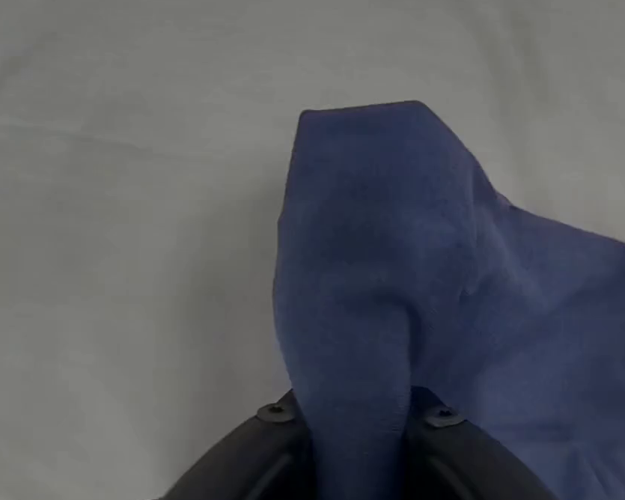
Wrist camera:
Of the point at (x=132, y=353) and the point at (x=290, y=69), the one farther from the camera is the point at (x=290, y=69).
From the lens, the point at (x=234, y=162) is about 24.1 centimeters away.
Measured point to point, the point at (x=86, y=243) and the point at (x=275, y=459) are 18.1 centimeters apart.
The photo places the point at (x=275, y=459) at a depth of 8.1 centimeters.
In this image, the depth of the point at (x=308, y=1) is roughly 31.5 centimeters.
The point at (x=99, y=367) is at a depth of 18.8 centimeters.
